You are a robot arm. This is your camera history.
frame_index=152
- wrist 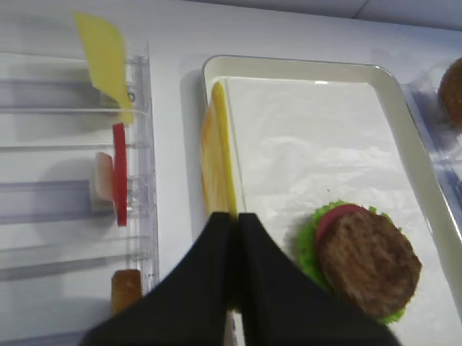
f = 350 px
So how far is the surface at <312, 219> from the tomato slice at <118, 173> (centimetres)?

18.2 cm.

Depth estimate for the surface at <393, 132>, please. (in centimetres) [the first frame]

43.5 cm.

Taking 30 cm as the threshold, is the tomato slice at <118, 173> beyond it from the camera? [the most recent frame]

No.

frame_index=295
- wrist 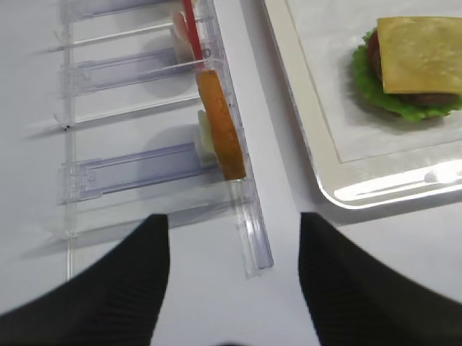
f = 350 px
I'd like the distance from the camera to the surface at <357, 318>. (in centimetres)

7.1 cm.

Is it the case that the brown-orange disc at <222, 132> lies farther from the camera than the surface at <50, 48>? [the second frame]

No.

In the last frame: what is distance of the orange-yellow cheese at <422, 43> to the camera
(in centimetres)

33.2 cm.

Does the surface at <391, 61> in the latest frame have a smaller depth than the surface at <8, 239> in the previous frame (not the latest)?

No.

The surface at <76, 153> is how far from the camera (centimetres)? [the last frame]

36.4 cm.

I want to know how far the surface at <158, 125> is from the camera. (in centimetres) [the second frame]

37.1 cm.

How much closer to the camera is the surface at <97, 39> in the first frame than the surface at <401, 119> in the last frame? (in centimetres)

5.9 cm.

